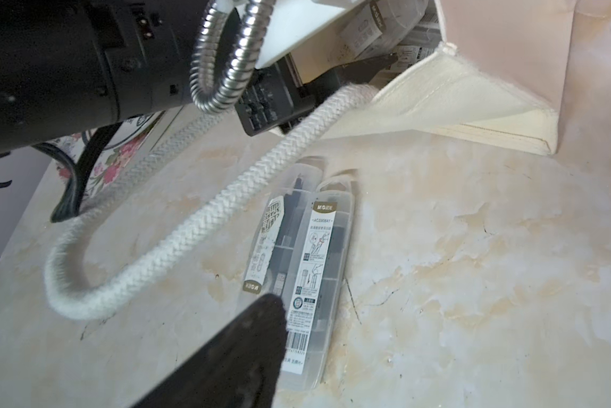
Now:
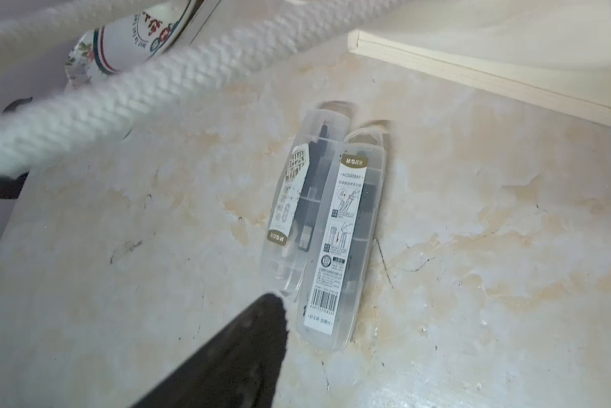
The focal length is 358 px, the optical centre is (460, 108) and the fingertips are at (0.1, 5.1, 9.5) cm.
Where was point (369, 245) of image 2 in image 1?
[339, 284]
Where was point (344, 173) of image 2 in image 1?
[315, 219]
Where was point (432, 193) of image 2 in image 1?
[395, 230]
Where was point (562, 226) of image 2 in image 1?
[506, 246]
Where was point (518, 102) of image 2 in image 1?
[467, 142]
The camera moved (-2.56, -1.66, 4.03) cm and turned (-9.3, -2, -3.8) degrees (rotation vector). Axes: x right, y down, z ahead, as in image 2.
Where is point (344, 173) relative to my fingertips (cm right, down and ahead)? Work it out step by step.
In image 1: (315, 219)
Lens distortion: small, but non-square pixels can throw off triangulation
Depth by eye ≈ 26.7 cm
Right of the camera ≈ -8.6 cm
Down from the camera ≈ 4.5 cm
From the fingertips = (right, down, depth) − fingertips = (-8.6, 4.5, 26.7) − (0.1, 5.1, 9.5) = (-8.7, -0.6, 17.2) cm
Between the fingers? no
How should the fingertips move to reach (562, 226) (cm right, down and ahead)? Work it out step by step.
In image 1: (506, 246)
Lens distortion: small
Corrected for the turn = (506, 246) rotated by (9.3, 2, 3.8) degrees = (509, 186)
Parallax in x = 509 − 562 = -53 px
Pixels from centre = 509 − 460 = 49 px
Depth = (focal length × move right − pixels from centre × move ahead) ÷ parallax = (358 × (-2.56) − 49 × 4.03) ÷ (-53) = (-916.48 − 197.47) ÷ (-53) = -1113.95 ÷ (-53) = 21.0 cm
Right of the camera ≈ 6.0 cm
Down from the camera ≈ 6.4 cm
From the fingertips = (right, down, depth) − fingertips = (6.0, 6.4, 21.0) − (0.1, 5.1, 9.5) = (5.9, 1.3, 11.5) cm
Between the fingers? no
